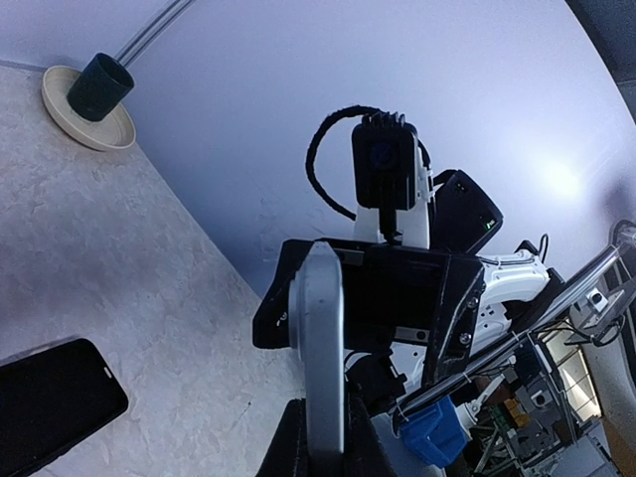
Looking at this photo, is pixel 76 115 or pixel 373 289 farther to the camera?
pixel 76 115

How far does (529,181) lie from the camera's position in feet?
2.061

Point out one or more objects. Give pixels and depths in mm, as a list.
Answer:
- dish (63, 111): 411 mm

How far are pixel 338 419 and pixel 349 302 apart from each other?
0.153 metres

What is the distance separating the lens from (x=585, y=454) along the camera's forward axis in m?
2.215

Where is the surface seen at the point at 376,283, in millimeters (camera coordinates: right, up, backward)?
(35, -27, -210)

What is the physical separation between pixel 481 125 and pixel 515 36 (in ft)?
0.718

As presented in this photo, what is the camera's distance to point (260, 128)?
64.5 cm

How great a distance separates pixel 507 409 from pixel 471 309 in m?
4.060

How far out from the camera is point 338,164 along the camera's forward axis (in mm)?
648

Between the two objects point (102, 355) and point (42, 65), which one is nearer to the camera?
point (102, 355)

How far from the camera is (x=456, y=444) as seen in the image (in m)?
0.744

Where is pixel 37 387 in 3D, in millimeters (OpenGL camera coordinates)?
(-216, -113, -191)

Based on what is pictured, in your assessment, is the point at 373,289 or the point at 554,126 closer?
the point at 373,289

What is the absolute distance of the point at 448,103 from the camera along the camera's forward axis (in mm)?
608

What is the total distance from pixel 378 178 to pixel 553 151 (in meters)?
0.637

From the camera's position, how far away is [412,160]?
18.0cm

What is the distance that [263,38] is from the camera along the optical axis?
1.980 feet
